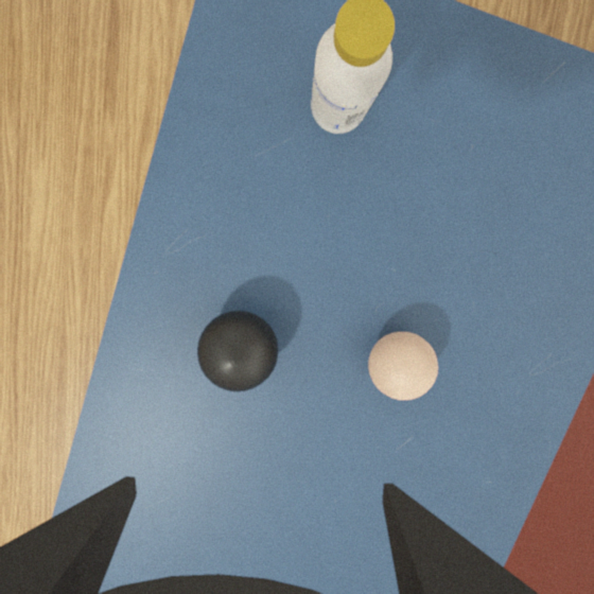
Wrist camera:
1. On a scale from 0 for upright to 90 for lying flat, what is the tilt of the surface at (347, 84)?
19 degrees
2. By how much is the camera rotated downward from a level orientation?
81 degrees
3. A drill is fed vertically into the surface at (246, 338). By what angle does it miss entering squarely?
37 degrees
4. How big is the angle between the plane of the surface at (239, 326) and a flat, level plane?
53 degrees
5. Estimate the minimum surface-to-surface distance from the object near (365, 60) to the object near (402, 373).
171 mm
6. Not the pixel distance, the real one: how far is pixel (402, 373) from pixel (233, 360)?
131 mm
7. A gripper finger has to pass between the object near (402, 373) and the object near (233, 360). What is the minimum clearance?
77 mm
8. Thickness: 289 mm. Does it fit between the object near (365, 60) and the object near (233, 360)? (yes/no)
no
